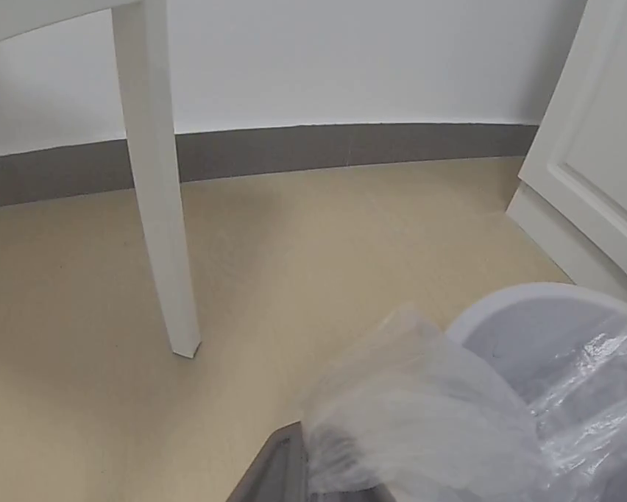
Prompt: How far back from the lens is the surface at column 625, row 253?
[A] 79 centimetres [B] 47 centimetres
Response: [B] 47 centimetres

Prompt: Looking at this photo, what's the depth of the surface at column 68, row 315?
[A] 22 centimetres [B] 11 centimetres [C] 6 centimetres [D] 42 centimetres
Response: [D] 42 centimetres

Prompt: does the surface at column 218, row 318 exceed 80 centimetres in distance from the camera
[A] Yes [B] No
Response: [B] No

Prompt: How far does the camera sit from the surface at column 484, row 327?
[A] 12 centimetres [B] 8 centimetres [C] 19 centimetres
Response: [C] 19 centimetres

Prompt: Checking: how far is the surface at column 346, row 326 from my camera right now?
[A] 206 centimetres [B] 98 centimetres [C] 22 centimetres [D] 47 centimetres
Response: [D] 47 centimetres

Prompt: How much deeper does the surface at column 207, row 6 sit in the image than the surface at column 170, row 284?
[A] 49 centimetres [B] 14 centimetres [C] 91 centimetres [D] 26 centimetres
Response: [B] 14 centimetres

